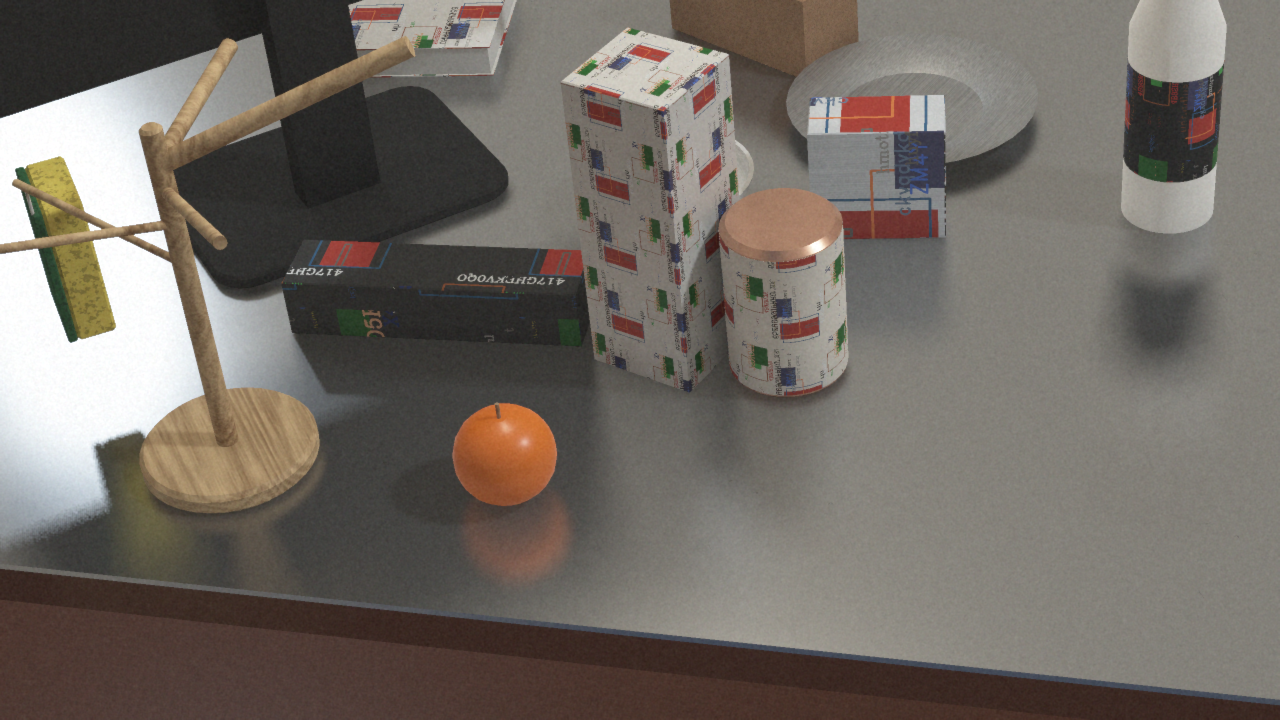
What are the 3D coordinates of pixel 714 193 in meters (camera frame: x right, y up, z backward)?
(0.044, 0.099, -1.423)

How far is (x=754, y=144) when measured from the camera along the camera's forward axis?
1688mm

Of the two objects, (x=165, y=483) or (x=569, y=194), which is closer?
(x=165, y=483)

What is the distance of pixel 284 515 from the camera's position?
1412 millimetres

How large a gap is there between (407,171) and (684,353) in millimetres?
325

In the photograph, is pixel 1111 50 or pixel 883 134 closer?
pixel 883 134

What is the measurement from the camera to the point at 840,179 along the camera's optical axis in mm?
1557

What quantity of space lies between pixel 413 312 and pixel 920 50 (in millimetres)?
460

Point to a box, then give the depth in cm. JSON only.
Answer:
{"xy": [438, 292], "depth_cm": 151.1}

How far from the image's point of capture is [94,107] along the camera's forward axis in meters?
1.81

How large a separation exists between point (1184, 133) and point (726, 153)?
30.9 centimetres

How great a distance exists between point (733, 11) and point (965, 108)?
195mm

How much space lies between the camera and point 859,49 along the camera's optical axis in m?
1.75

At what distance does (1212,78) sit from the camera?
149.6 centimetres

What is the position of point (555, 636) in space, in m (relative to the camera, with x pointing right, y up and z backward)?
(-0.047, -0.154, -1.323)

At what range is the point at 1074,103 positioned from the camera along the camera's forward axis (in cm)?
169.5

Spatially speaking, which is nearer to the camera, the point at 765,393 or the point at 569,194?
the point at 765,393

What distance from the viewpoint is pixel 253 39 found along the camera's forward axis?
1.87 meters
